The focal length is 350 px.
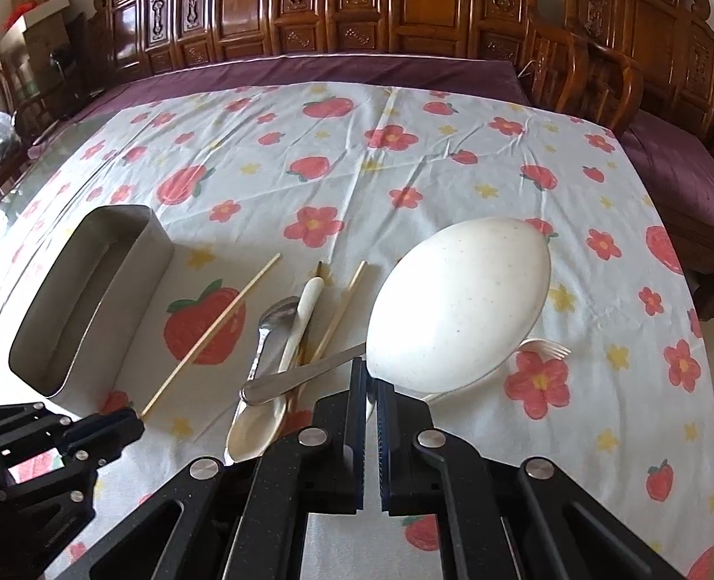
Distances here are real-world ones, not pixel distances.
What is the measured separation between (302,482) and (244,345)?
204 mm

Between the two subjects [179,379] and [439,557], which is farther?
[179,379]

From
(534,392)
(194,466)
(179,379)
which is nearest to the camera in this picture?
(194,466)

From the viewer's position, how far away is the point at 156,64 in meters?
1.120

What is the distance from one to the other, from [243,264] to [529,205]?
11.57 inches

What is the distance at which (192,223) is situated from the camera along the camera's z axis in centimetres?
34.2

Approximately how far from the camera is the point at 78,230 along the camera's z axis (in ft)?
0.931

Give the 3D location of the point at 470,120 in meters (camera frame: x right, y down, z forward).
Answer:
(0.160, -0.243, 0.434)

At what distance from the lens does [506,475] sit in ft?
0.224

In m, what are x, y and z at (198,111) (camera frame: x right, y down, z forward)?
(-0.293, -0.323, 0.523)

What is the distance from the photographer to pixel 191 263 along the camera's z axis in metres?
0.308

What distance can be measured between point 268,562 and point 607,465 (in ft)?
0.819

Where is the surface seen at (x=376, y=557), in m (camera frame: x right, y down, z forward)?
(0.010, 0.164, 0.165)

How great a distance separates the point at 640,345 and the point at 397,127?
1.273 ft

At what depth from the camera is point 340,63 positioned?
0.881 meters

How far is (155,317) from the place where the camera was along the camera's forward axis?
27.6 centimetres

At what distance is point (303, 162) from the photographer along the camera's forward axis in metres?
0.388

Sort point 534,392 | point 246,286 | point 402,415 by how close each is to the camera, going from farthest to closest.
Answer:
point 246,286
point 534,392
point 402,415

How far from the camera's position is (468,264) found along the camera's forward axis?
94 millimetres

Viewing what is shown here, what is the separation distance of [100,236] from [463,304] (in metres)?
0.401

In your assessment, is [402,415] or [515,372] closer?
[402,415]

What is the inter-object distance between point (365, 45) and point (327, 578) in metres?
1.279

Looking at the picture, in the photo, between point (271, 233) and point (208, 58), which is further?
point (208, 58)
